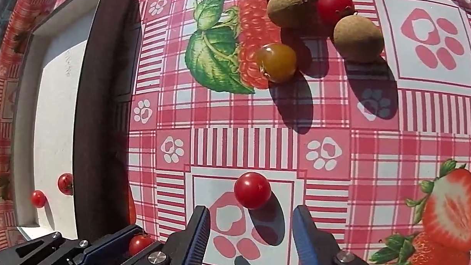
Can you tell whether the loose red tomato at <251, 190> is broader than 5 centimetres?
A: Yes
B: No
B: No
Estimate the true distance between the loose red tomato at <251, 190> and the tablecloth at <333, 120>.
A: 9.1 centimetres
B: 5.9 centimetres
B: 5.9 centimetres
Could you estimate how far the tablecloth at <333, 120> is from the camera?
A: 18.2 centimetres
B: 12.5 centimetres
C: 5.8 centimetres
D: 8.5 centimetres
B: 12.5 centimetres
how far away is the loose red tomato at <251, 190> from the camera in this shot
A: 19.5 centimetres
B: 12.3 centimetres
B: 12.3 centimetres
